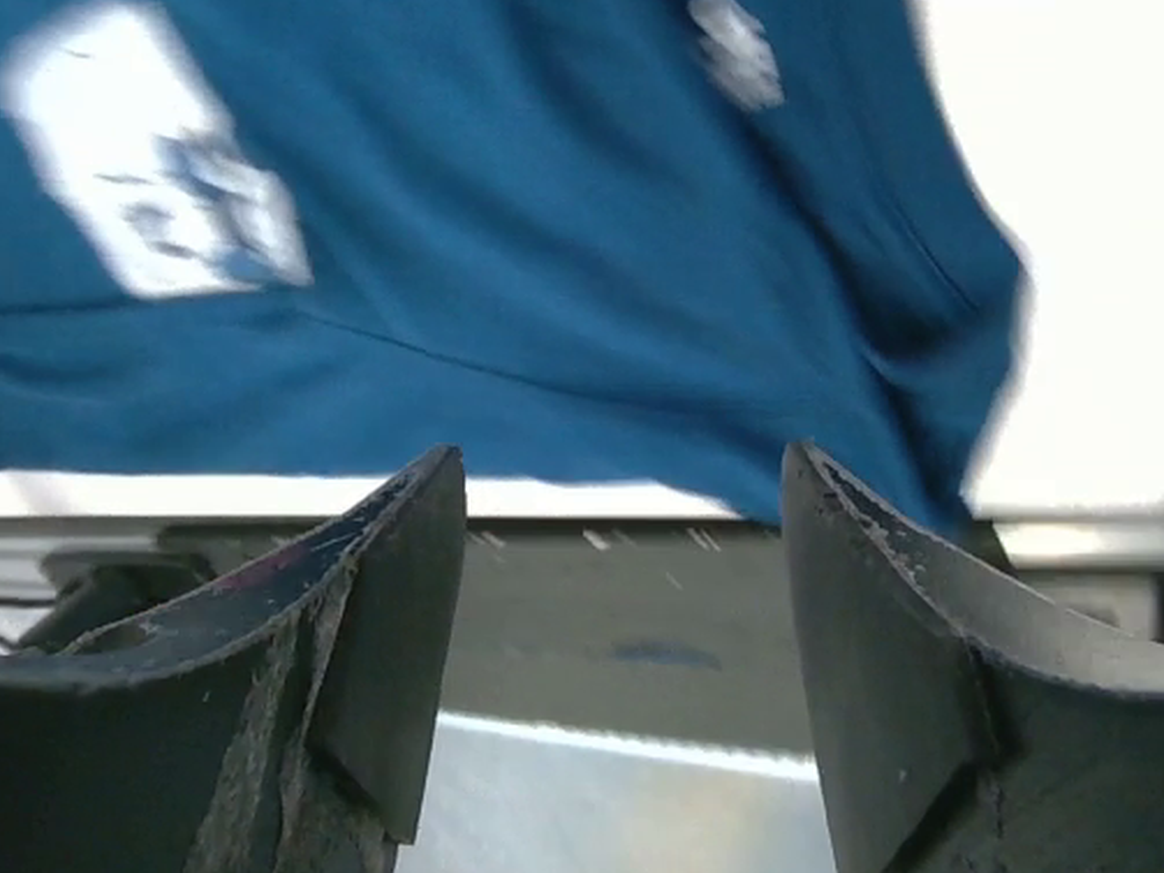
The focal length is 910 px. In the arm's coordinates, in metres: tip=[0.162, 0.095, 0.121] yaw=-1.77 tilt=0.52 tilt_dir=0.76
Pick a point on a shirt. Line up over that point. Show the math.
Shirt: pixel (510, 123)
Going straight down, the gripper lands at: (813, 206)
Error right in the image ~ -0.087 m
Error up in the image ~ 0.009 m
Image right, in the arm's axes = (cos(yaw), sin(yaw)) = (cos(-1.77), sin(-1.77)) = (-0.198, -0.980)
Image up, in the arm's axes = (-sin(yaw), cos(yaw)) = (0.980, -0.198)
Move = error right * image right + error up * image up = -0.087 * (-0.198, -0.980) + 0.009 * (0.980, -0.198) = (0.026, 0.083) m
Target = tip + move = (0.162, 0.095) + (0.026, 0.083) = (0.188, 0.178) m
Distance to move = sqrt(0.026**2 + 0.083**2) = 0.087 m
Lined up before moving (within 0.02 m)? 0.087 >= 0.02, so no
